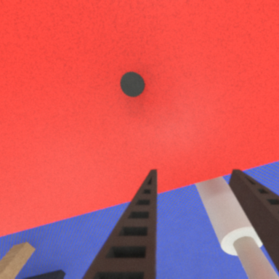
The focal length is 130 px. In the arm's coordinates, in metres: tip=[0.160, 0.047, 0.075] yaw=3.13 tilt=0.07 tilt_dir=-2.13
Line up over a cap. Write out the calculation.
Cap: pixel (132, 84)
Spot straight below the gripper: (173, 129)
Error right in the image ≈ -0.052 m
Error up in the image ≈ 0.060 m
Image right, in the arm's axes = (cos(yaw), sin(yaw)) = (cos(3.13), sin(3.13)) = (-1.000, 0.012)
Image up, in the arm's axes = (-sin(yaw), cos(yaw)) = (-0.012, -1.000)
Move = error right * image right + error up * image up = -0.052 * (-1.000, 0.012) + 0.060 * (-0.012, -1.000) = (0.051, -0.061) m
Goal = tip + move = (0.160, 0.047) + (0.051, -0.061) = (0.211, -0.014) m
Distance to move = sqrt(0.051^2 + (-0.061)^2) = 0.080 m
Lined up to begin with (within 0.02 m)? 0.080 >= 0.02, so no
